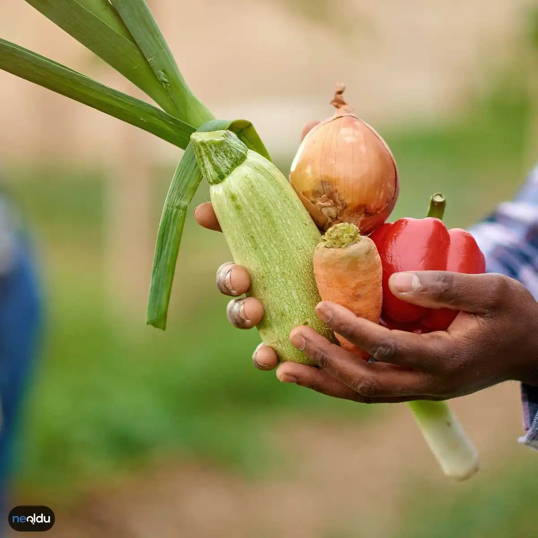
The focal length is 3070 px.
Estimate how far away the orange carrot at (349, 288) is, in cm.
207.3
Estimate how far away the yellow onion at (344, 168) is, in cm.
211.9
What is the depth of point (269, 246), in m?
2.116
